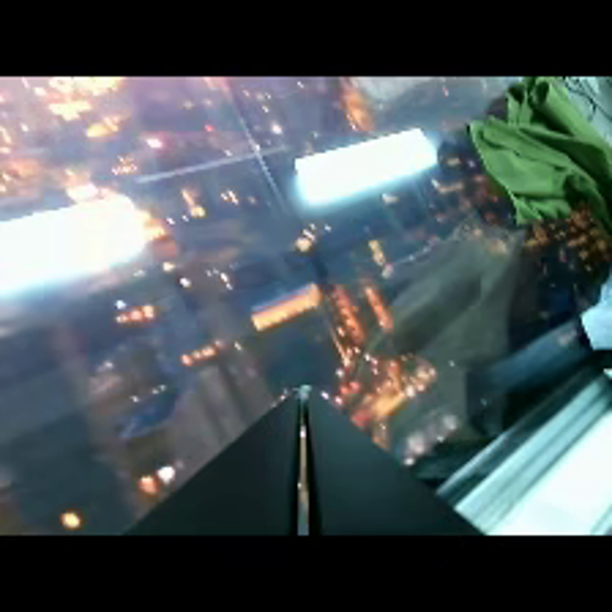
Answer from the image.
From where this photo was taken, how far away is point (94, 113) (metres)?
Depth: 0.483 metres.
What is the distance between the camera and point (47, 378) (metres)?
Roughly 0.396 metres from the viewpoint.
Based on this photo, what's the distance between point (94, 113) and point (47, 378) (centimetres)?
Looks like 20.7 centimetres.
